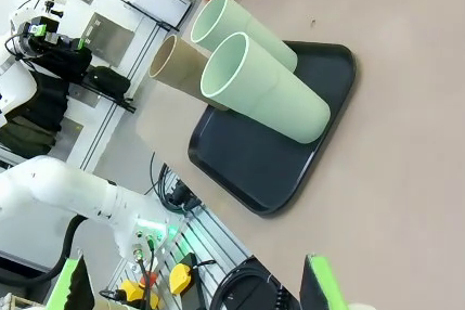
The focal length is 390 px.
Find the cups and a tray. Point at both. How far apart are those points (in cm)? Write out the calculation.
Cups: at (267, 90), depth ≈ 43.6 cm
Tray: at (271, 154), depth ≈ 57.2 cm
Gap across the image ≈ 7.9 cm
Depth gap = 57.2 − 43.6 = 13.6 cm
Distance = √(gap across the image² + depth gap²) = √(7.9² + 13.6²) = 15.7 cm
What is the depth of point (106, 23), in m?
4.097
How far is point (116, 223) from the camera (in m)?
0.983
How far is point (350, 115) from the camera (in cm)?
46.7
